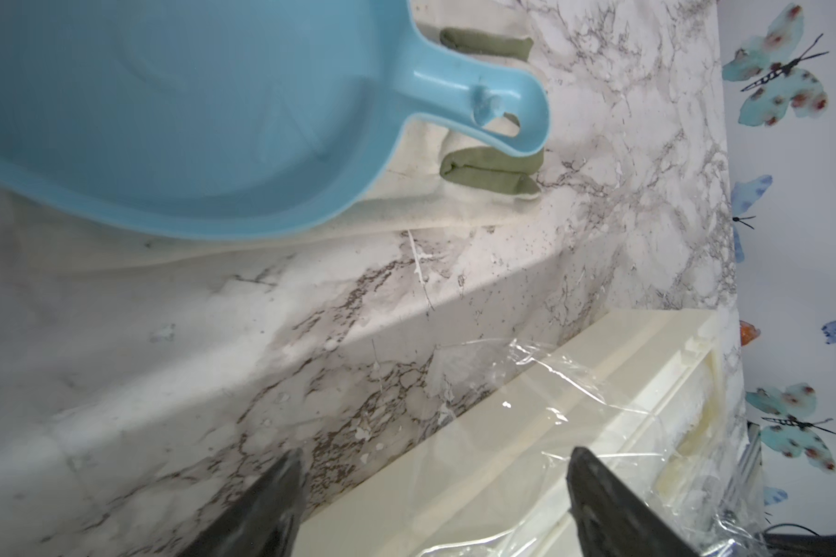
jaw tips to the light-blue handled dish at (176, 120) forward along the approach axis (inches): 2.4
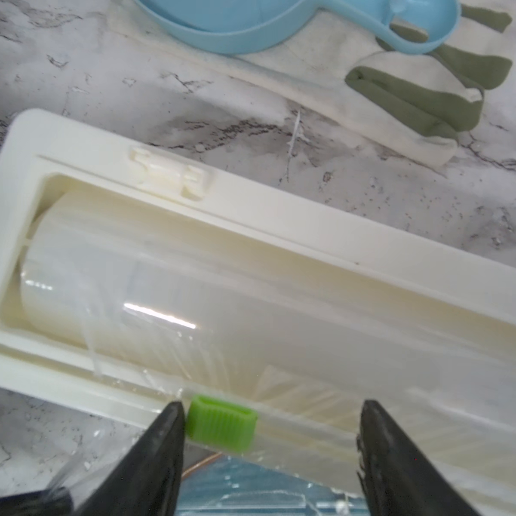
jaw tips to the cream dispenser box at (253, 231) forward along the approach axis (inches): 1.5
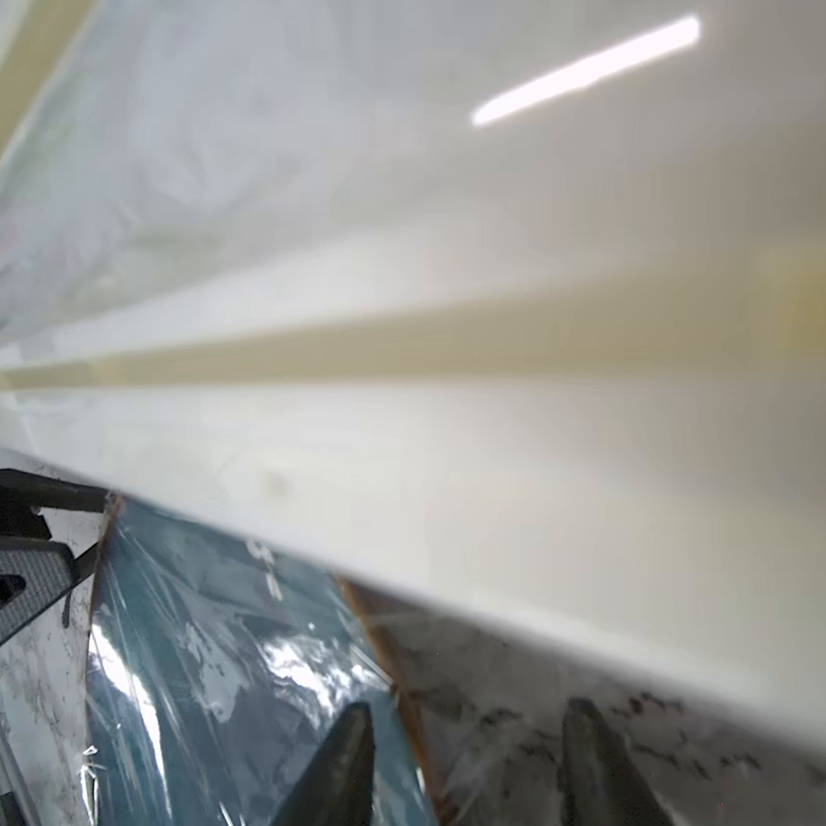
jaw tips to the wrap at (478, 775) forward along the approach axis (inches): 0.5
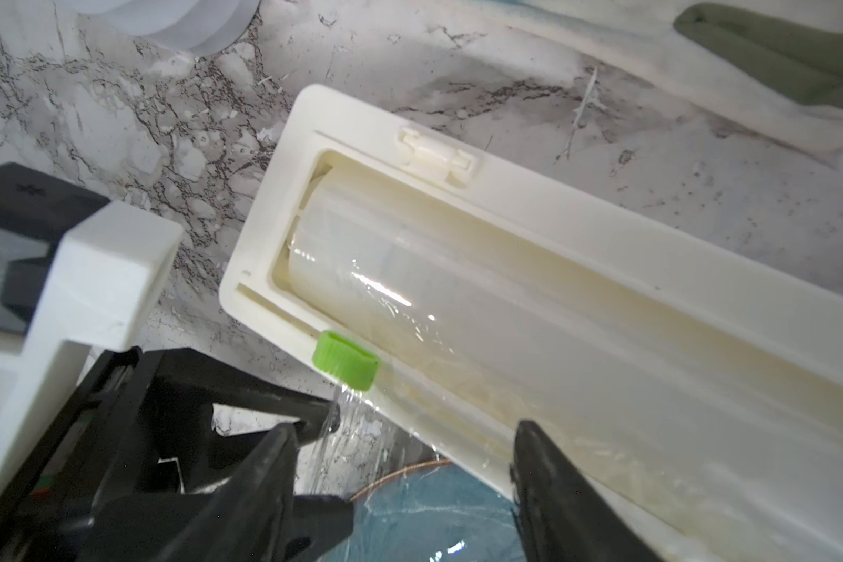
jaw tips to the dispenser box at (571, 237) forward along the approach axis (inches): 1.5
